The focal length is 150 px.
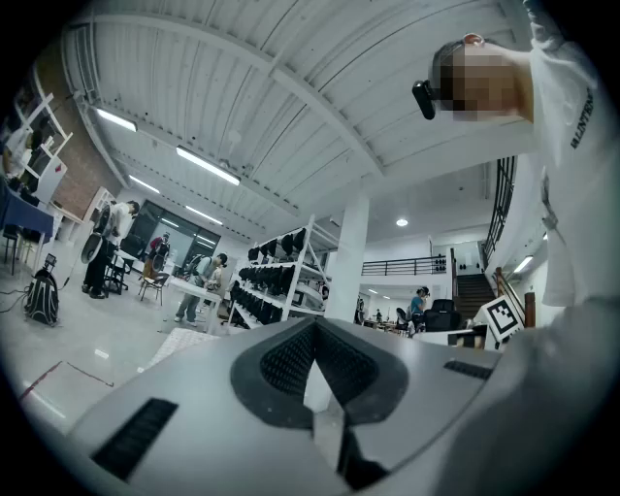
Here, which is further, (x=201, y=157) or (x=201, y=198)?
(x=201, y=198)

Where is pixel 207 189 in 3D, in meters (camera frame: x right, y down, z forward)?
(-2.691, -1.518, 3.237)

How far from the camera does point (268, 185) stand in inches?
108.29

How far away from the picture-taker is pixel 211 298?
76.45 inches

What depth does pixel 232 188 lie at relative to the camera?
10.009 feet

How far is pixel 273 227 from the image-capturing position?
4.564 m

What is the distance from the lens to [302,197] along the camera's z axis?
2888 millimetres

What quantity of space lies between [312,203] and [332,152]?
4.112ft

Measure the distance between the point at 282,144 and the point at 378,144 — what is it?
130.7cm

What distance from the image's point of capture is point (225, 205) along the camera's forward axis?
12.561 feet

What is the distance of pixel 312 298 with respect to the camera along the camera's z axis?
1.577 metres

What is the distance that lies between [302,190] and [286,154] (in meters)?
0.798

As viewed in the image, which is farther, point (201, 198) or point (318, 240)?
point (201, 198)

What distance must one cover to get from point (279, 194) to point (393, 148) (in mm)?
2230

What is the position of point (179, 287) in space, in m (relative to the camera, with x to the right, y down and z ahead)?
(-1.927, 0.593, 1.725)

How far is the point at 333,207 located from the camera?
2.496 meters

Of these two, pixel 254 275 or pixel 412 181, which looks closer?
pixel 412 181
